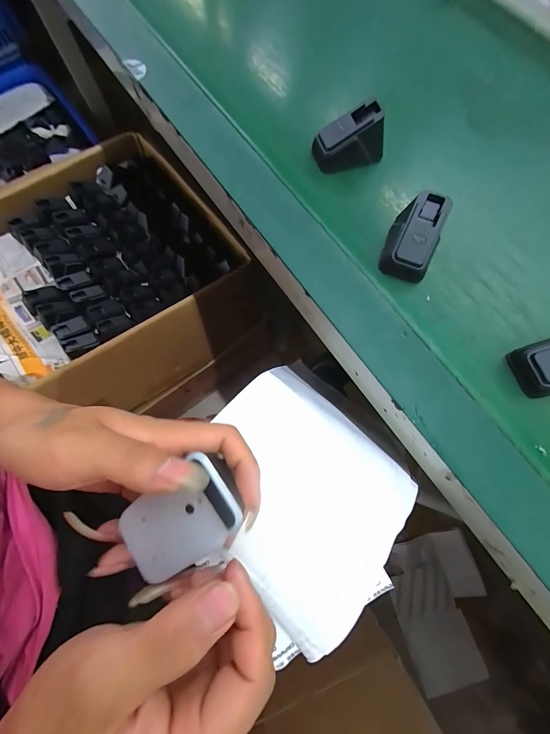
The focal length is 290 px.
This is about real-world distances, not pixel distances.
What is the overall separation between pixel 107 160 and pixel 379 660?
1105mm

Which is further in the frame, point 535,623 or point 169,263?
point 535,623

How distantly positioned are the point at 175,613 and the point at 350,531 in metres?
0.164

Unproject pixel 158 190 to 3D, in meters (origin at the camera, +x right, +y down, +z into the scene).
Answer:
(-0.250, -0.377, 0.625)

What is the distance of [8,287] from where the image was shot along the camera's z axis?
60.1 centimetres

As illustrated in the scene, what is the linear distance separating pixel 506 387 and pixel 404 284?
0.122 meters

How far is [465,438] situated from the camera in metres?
0.225

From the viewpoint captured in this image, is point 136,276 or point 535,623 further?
point 535,623

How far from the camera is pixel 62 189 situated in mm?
648

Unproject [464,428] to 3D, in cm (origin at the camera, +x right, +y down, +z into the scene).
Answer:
(14.8, 4.8, 22.8)

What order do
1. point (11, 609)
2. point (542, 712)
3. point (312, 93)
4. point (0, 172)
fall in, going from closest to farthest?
point (11, 609) → point (542, 712) → point (0, 172) → point (312, 93)

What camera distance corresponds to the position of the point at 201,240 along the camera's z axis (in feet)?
2.196

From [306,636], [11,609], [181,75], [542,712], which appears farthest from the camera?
[542,712]

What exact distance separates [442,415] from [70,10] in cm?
78.4

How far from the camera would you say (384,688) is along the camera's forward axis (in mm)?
418

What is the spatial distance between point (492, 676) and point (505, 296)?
41.38 inches

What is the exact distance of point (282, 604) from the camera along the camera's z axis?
0.219 m

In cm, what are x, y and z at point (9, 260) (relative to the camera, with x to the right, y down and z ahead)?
(-57.2, -23.0, 62.8)

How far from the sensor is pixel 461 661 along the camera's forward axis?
0.755 meters

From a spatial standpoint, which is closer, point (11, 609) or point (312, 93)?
point (11, 609)

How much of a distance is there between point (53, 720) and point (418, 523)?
36.04 inches

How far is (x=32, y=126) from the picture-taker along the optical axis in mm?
939

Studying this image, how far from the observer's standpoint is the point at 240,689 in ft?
0.384
